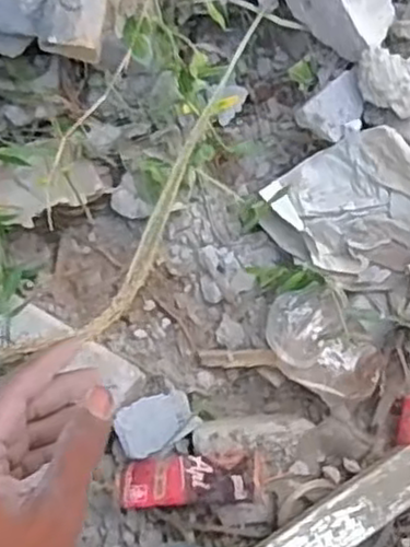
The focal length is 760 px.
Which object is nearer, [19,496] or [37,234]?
[19,496]

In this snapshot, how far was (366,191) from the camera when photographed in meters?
0.599

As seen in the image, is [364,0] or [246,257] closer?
[364,0]

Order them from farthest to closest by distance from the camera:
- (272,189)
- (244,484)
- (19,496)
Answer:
(272,189) > (244,484) > (19,496)

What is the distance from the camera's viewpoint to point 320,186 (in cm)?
61.7

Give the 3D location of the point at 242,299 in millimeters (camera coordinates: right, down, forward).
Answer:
(32, 21, 642)

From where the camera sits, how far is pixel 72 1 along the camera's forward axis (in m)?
0.495

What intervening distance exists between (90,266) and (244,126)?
0.184 metres

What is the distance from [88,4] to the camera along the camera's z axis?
49.4cm

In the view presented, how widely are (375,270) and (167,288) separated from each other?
0.586 ft

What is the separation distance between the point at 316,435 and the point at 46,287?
257 millimetres

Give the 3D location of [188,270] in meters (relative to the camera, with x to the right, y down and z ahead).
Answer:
(-0.013, -0.003, 0.652)

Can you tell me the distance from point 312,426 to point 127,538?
162 mm

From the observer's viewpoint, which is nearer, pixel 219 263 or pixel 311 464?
pixel 311 464

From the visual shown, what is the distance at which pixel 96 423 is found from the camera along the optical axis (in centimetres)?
37.8

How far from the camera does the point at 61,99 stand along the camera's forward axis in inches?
24.86

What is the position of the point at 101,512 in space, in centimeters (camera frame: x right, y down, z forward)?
(-7.8, 18.0, 60.1)

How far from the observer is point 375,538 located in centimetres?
58.9

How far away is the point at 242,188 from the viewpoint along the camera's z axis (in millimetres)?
663

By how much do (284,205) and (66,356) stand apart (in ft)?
0.902

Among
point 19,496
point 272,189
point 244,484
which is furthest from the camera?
point 272,189

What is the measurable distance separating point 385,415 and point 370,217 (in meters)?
0.154

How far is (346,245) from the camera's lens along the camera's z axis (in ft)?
1.979
